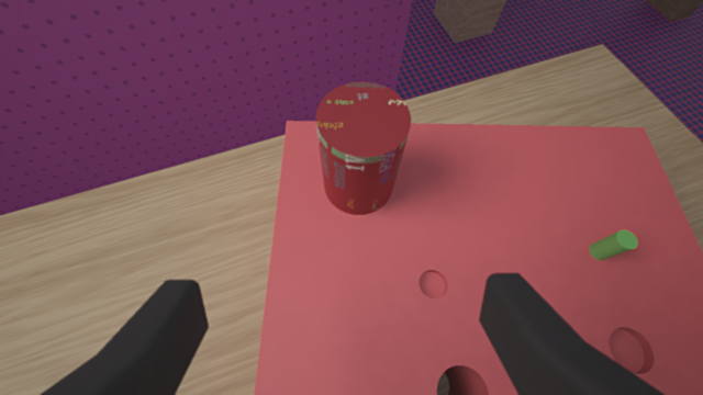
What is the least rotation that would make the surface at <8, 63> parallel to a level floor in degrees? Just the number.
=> 90
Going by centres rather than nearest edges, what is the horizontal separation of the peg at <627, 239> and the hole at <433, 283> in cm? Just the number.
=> 8.1
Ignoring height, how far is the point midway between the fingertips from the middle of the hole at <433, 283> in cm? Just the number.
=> 4.3
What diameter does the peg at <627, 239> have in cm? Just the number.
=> 0.9
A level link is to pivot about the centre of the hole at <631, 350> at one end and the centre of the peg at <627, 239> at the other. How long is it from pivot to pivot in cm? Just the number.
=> 4.2
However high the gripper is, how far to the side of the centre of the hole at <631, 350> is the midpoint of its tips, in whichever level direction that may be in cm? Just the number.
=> 11.8
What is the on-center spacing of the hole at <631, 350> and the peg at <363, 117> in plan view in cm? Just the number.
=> 13.6
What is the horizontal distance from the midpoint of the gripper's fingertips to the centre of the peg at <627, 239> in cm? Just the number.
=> 12.3
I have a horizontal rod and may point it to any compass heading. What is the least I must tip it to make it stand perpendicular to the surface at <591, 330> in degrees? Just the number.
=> 90
